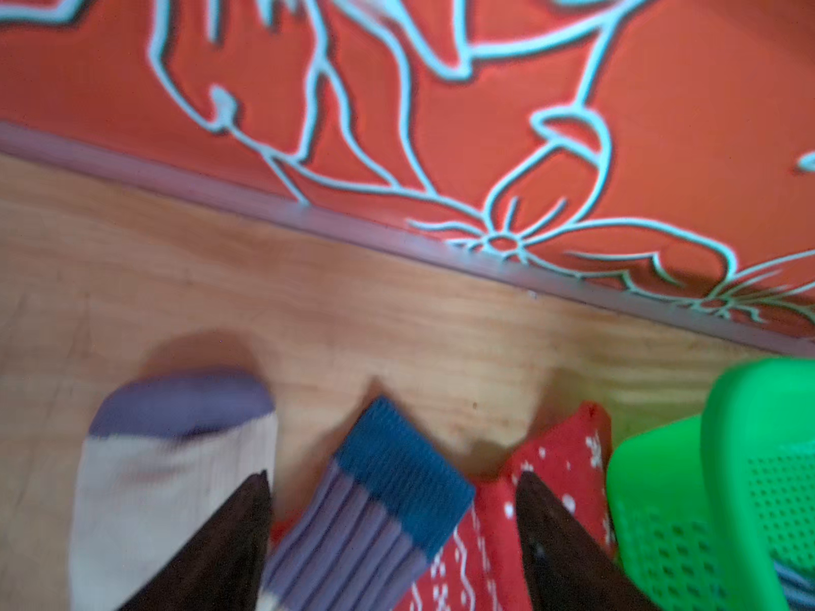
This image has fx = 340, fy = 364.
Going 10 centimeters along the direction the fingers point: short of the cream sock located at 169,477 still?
no
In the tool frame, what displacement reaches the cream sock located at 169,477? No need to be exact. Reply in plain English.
Using the gripper's own axes, the move from the fingertips to the cream sock located at 169,477 is 10 centimeters left, 6 centimeters down and 4 centimeters forward.
